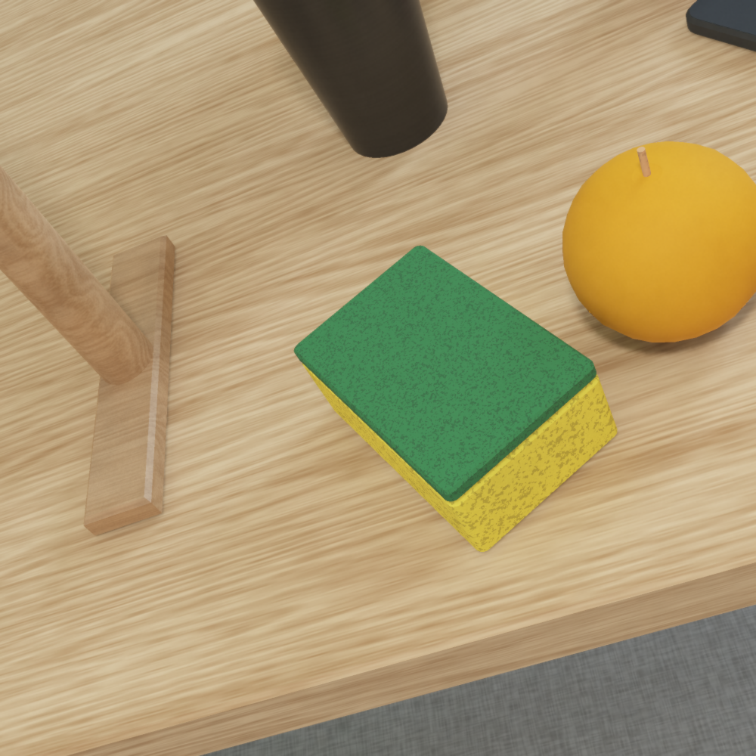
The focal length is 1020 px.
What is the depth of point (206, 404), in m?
0.42
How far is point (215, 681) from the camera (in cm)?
34.0
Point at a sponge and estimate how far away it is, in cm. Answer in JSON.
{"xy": [460, 393], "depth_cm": 32.5}
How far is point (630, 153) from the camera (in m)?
0.33
